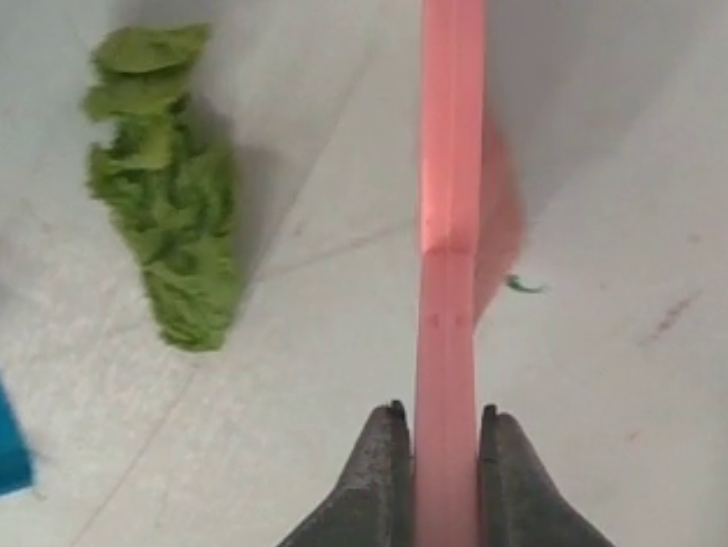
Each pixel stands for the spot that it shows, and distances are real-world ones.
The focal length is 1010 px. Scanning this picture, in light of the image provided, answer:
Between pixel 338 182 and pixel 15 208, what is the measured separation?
0.087 meters

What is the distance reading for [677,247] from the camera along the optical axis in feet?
0.922

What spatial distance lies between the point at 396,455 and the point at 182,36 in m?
0.158

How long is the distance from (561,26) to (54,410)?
182 mm

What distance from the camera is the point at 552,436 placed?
30.4cm

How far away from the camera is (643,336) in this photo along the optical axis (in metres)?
0.292

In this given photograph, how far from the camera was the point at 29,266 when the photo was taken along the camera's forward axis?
287mm

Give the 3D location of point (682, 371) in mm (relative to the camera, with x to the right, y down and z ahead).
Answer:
(97, 30, 295)

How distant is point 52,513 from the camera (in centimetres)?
31.7

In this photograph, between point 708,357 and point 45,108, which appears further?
point 708,357

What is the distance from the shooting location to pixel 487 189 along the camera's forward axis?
0.906ft

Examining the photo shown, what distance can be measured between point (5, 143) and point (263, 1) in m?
0.078

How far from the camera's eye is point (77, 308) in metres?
0.292

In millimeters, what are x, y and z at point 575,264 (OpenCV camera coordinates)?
(61, -3, 283)

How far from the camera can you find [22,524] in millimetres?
318

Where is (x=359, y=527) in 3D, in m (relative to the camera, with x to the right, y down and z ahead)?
(0.000, 0.025, 0.099)

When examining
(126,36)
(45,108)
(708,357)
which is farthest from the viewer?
(708,357)

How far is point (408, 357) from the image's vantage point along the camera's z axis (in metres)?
0.295

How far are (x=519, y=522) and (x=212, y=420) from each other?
214 millimetres

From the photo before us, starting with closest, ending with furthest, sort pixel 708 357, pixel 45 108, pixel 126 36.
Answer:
pixel 126 36 < pixel 45 108 < pixel 708 357

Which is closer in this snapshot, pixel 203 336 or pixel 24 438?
pixel 203 336
